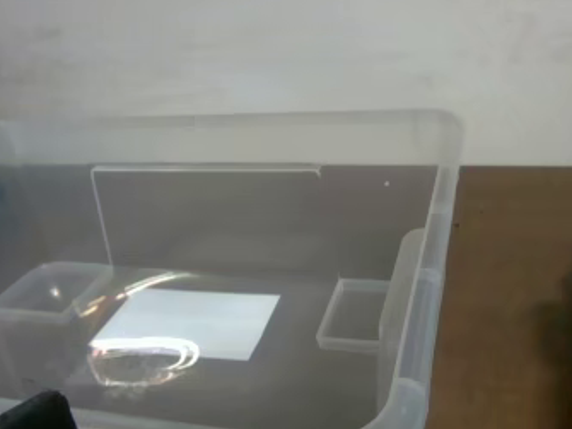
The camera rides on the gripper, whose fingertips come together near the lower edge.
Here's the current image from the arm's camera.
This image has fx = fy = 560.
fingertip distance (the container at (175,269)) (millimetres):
402
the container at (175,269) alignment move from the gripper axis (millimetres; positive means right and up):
-142, -164
